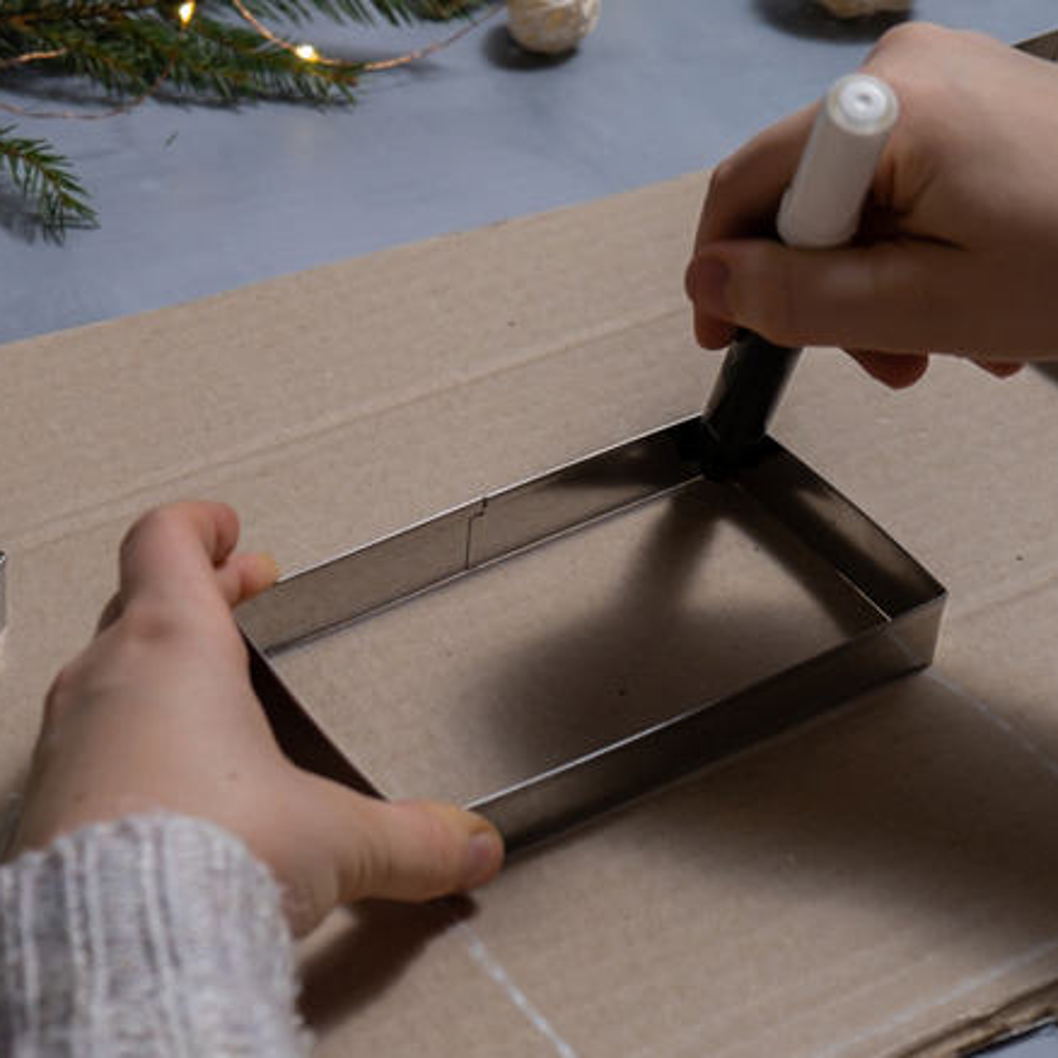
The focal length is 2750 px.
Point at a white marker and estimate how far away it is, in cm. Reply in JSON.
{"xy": [800, 228], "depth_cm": 70.4}
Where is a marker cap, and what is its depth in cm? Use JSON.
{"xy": [839, 163], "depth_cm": 68.0}
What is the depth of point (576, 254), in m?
0.91
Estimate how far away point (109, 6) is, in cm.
98.8
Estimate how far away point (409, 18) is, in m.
1.05
